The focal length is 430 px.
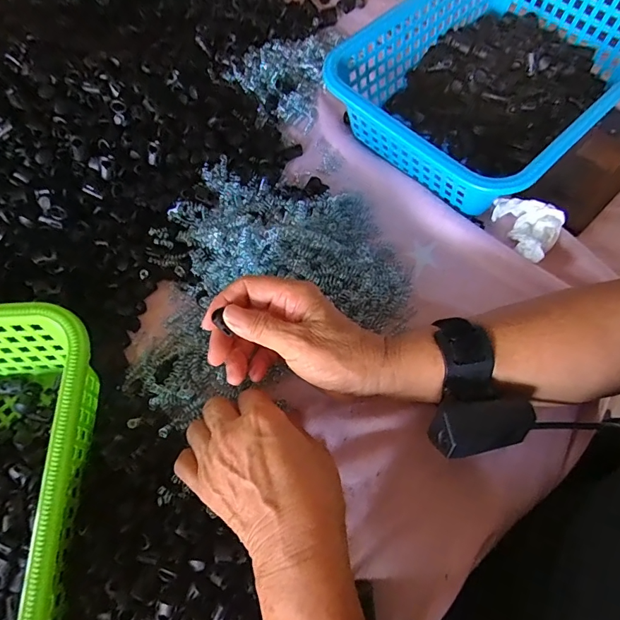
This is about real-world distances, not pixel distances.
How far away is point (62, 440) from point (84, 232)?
192mm

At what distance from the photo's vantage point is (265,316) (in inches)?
11.61

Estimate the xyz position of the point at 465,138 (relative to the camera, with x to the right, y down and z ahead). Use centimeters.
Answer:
(15.7, -17.1, 43.7)

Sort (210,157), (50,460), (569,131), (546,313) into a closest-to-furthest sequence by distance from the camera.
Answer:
(50,460), (546,313), (569,131), (210,157)

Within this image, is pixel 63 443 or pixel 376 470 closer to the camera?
pixel 63 443

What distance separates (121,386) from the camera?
0.362m

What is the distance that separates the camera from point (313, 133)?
472mm

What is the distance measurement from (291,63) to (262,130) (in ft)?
0.324

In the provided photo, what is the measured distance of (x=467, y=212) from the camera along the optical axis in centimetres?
40.5

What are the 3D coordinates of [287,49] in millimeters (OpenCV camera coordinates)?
(-24, -291, 502)

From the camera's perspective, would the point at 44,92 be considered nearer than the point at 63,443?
No

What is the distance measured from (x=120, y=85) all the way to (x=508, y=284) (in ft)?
1.290

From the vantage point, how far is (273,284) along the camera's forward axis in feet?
0.997

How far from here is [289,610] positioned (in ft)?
0.686

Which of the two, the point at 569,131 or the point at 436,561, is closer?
the point at 436,561

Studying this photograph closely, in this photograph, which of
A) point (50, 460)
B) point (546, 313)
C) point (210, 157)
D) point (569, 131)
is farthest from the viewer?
point (210, 157)

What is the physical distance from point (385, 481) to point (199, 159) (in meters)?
0.334

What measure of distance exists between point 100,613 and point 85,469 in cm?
9.5

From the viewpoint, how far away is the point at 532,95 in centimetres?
43.5

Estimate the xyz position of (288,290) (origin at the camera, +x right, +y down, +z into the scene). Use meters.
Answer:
(-0.014, -0.012, 0.301)

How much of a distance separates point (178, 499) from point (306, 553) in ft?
0.401

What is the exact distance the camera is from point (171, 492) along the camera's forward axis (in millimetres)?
304

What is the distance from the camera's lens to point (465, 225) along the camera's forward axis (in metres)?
0.396
